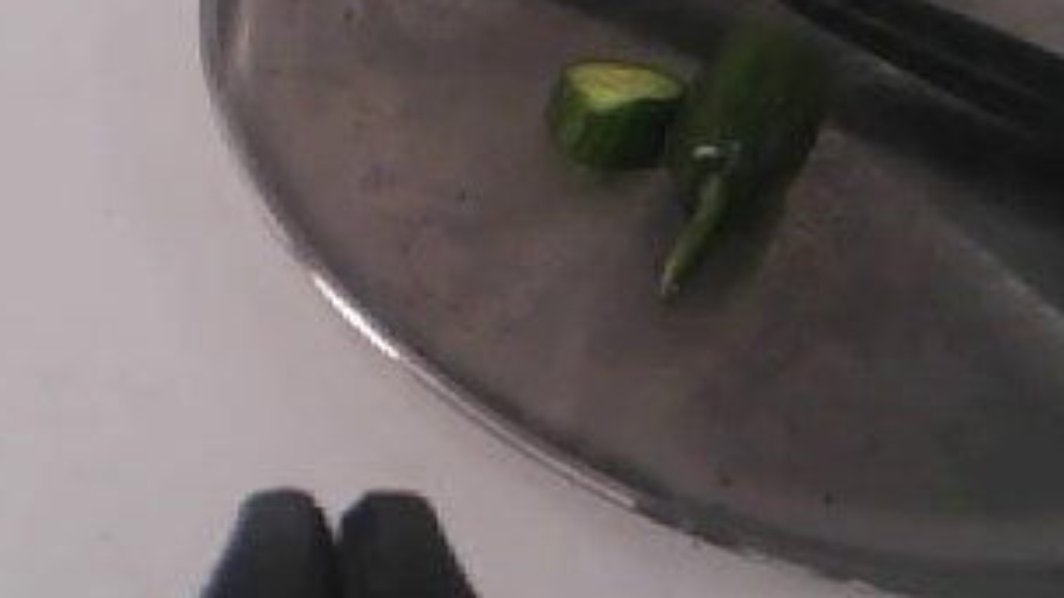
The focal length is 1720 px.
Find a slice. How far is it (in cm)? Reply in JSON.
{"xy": [610, 113], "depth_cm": 34.2}
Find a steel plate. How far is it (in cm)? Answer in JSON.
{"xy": [943, 445], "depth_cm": 29.8}
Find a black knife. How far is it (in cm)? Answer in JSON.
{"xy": [873, 22], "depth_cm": 35.2}
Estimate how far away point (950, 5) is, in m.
0.393
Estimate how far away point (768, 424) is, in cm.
29.6
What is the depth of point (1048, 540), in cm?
28.6
